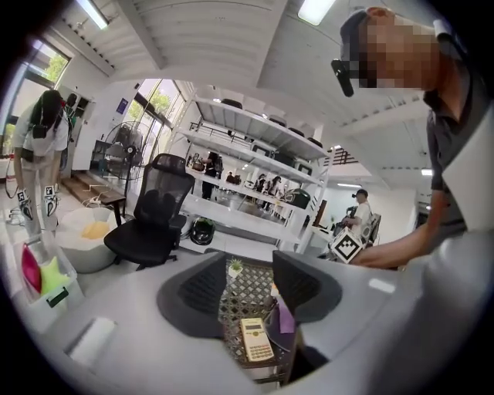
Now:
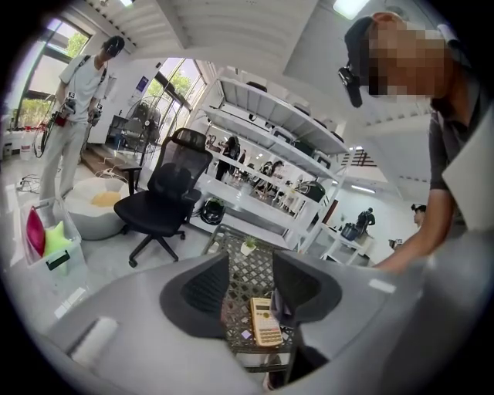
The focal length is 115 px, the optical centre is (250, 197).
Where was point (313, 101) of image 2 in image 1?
[289, 109]
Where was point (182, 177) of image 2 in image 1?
[167, 202]
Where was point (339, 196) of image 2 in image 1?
[326, 196]
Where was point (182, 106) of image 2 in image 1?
[163, 124]
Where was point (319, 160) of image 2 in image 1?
[300, 168]
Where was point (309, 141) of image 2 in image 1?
[288, 150]
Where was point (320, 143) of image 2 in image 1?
[299, 150]
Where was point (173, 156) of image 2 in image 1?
[155, 183]
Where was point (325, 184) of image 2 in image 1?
[309, 189]
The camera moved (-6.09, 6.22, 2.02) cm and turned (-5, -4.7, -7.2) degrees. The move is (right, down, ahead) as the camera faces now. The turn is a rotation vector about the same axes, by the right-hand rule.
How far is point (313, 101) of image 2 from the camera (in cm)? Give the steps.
Same point in image 1: (289, 109)
Lens distortion: too large to triangulate
Depth ≈ 158.7 cm
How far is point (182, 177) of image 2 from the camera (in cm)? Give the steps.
Same point in image 1: (167, 202)
Lens distortion: too large to triangulate
Depth ≈ 100.2 cm
